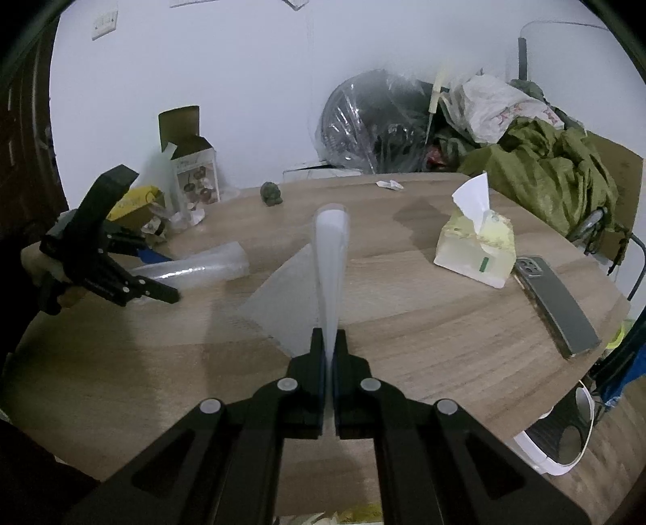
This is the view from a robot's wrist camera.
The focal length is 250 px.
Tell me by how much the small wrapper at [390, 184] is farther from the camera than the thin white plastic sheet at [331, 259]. approximately 38.7 centimeters
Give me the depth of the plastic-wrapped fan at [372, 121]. approximately 65.8 centimeters
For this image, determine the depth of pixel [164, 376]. approximately 17.0 centimeters
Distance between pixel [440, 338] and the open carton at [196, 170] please approximately 48.1 centimeters
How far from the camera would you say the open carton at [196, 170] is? approximately 40.4 centimeters
